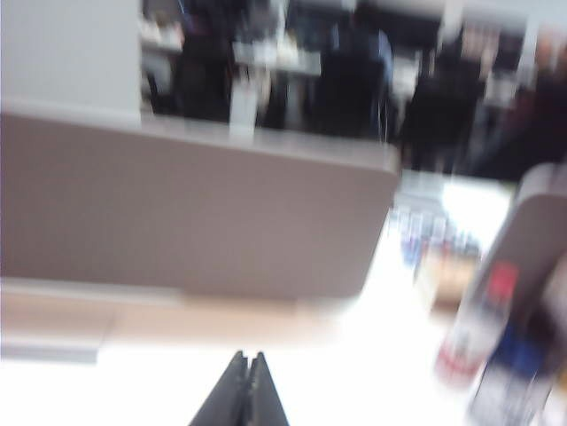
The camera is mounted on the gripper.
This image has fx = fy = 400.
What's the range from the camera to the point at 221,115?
About 2894 millimetres from the camera.
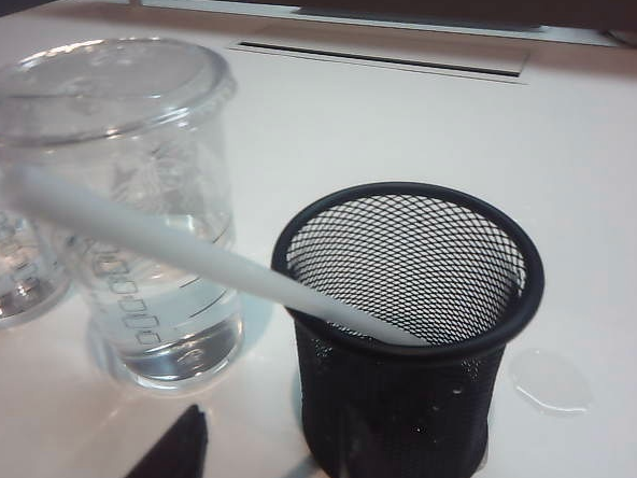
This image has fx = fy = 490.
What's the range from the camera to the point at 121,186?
About 163 millimetres from the camera.
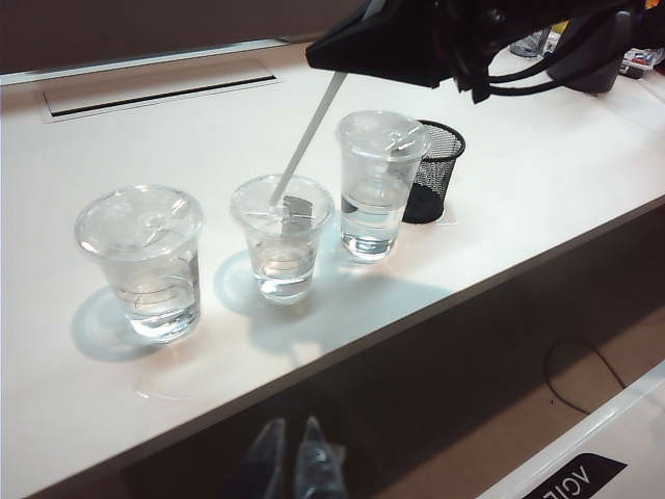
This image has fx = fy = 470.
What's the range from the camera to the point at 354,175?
About 470 millimetres from the camera.
